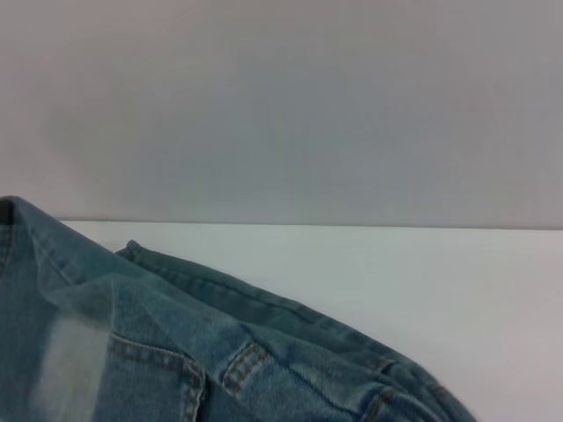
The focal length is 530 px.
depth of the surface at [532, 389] 27.9 cm.
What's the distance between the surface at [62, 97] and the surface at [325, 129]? 30.3 cm.
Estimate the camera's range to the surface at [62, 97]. 55.9 cm.
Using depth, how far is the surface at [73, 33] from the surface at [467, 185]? 36.9 cm.
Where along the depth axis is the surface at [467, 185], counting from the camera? 38.8 cm.
